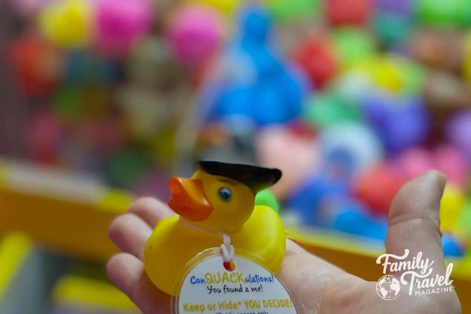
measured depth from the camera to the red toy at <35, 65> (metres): 0.587
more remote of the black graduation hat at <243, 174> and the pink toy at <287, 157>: pink toy
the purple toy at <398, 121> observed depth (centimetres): 57.9
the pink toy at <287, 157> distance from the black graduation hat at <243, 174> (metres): 0.214
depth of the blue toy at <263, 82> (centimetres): 59.4
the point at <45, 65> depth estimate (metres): 0.589
